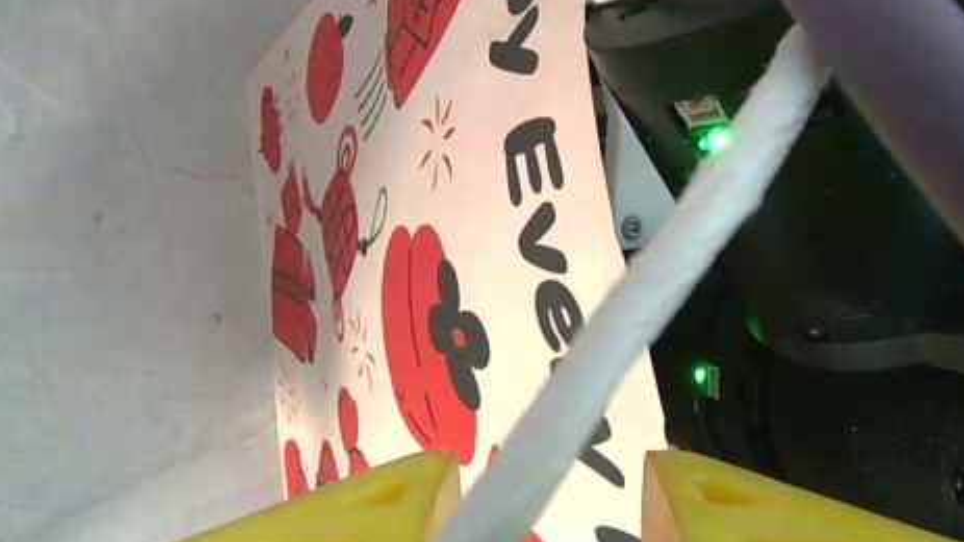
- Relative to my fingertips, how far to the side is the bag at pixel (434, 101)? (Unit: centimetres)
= left by 2.4
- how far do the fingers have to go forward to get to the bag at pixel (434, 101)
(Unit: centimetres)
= 9.6
